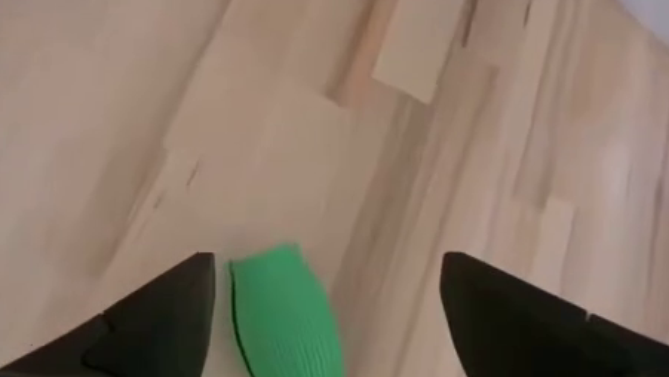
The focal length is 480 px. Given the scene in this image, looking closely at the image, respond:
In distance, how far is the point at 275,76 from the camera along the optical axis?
0.269 meters

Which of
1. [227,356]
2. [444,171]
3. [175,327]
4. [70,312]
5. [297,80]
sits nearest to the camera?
[175,327]

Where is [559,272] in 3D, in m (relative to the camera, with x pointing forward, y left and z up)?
(0.316, -0.141, -0.053)

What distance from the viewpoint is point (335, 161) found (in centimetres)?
27.3

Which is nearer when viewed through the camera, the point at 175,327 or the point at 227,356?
the point at 175,327

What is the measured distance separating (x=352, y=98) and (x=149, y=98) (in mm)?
114

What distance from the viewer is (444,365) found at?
27.5cm

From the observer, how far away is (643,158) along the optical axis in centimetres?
36.1

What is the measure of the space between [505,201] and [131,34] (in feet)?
0.783

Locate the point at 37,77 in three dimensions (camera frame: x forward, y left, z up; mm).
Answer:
(222, 145, 54)

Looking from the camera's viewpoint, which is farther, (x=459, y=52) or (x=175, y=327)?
(x=459, y=52)

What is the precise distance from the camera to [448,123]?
30.5 cm

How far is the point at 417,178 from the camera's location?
29.0 cm

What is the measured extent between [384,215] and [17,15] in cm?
21.8

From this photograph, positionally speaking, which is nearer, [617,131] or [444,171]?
[444,171]

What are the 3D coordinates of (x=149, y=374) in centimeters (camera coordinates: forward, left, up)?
(6.6, 2.6, -2.6)

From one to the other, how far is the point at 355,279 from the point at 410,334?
44mm

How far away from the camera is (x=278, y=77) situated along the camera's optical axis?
269 millimetres

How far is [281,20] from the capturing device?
27.6 centimetres

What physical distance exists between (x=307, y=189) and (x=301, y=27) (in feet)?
0.314

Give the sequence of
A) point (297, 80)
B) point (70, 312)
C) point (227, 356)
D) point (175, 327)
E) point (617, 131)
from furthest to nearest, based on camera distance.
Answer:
point (617, 131), point (297, 80), point (227, 356), point (70, 312), point (175, 327)

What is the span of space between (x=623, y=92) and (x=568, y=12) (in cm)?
7.0

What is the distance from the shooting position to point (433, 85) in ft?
1.006
